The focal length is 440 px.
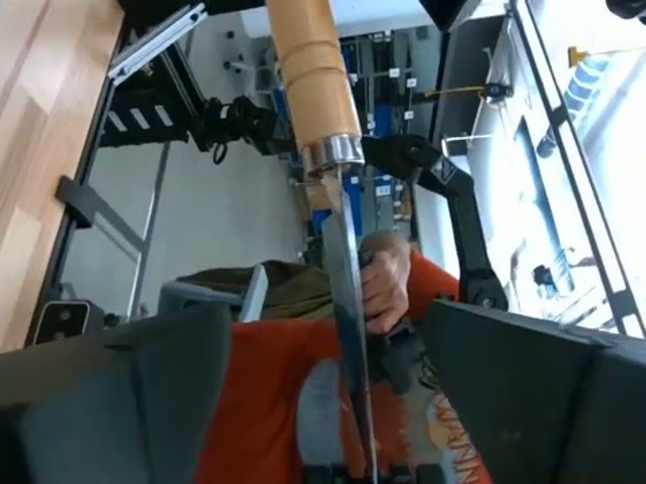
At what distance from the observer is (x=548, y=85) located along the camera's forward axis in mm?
2996

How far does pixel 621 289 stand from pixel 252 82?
325.0cm

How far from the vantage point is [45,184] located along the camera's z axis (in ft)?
1.261

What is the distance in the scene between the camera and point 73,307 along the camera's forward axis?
0.360 m

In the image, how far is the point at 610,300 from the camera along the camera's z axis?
89.07 inches

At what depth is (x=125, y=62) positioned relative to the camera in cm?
51.3

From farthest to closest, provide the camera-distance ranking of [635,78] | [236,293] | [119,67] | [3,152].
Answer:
1. [635,78]
2. [236,293]
3. [119,67]
4. [3,152]

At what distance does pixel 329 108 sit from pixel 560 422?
78mm

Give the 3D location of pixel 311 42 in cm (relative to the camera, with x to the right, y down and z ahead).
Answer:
(-0.3, -4.8, 10.6)

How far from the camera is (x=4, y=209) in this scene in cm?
33.6

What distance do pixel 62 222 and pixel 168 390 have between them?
0.407 metres

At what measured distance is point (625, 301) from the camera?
2.203m

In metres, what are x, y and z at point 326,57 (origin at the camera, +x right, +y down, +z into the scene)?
(0.001, -0.045, 0.106)

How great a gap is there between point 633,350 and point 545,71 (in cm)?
350.4

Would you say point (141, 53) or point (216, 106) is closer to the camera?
point (141, 53)

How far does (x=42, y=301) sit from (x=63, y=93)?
21.0cm

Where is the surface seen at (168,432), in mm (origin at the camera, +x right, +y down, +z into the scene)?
(-27, 33, 73)

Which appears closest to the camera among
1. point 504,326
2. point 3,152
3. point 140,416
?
point 140,416

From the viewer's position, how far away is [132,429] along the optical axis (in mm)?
61

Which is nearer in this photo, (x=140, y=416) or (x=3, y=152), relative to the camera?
(x=140, y=416)

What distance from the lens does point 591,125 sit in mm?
3223

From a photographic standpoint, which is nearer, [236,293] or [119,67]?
[119,67]

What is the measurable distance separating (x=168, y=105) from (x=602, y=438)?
71.2 centimetres
